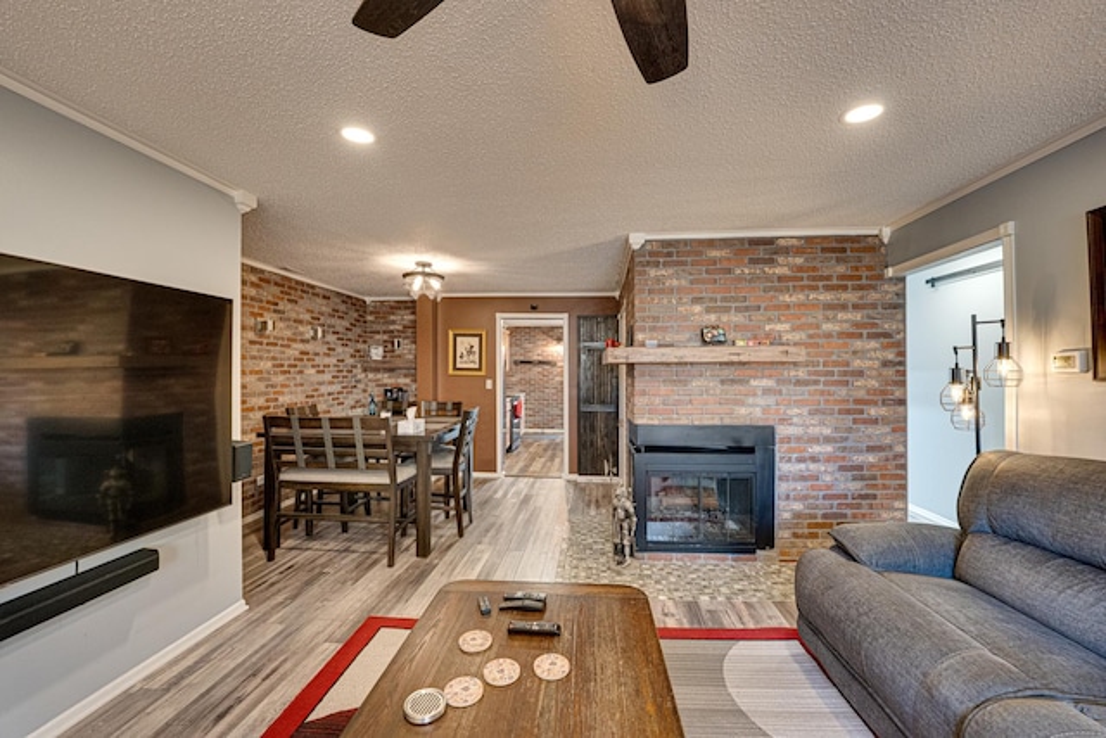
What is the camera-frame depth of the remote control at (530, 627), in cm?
148.2
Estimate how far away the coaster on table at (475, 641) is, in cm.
142.4
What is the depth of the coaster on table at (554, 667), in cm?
130.6
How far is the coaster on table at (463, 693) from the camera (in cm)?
120.1
